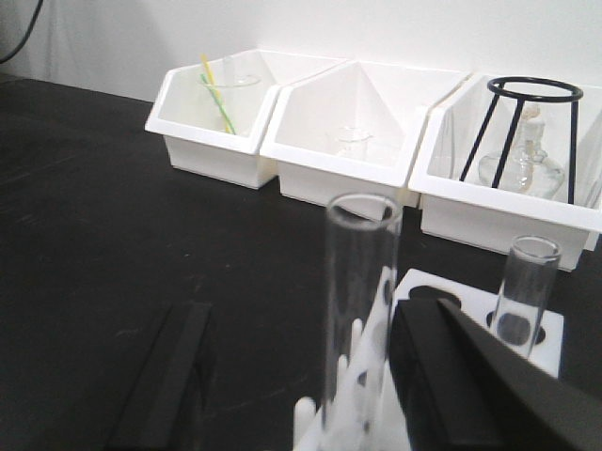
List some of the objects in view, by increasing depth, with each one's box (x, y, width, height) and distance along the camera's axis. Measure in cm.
clear glass beaker: [320, 194, 83, 257], 9.7 cm
white test tube rack: [293, 269, 270, 182], 15.1 cm
clear glass beaker: [491, 236, 70, 122], 15.3 cm
white plastic bin: [409, 73, 193, 198], 41.2 cm
glass alcohol burner: [479, 103, 85, 96], 45.4 cm
clear glass beaker: [335, 126, 37, 35], 49.6 cm
white plastic bin: [146, 50, 198, 139], 54.6 cm
clear glass beaker: [199, 73, 65, 63], 57.1 cm
white plastic bin: [261, 61, 207, 144], 64.4 cm

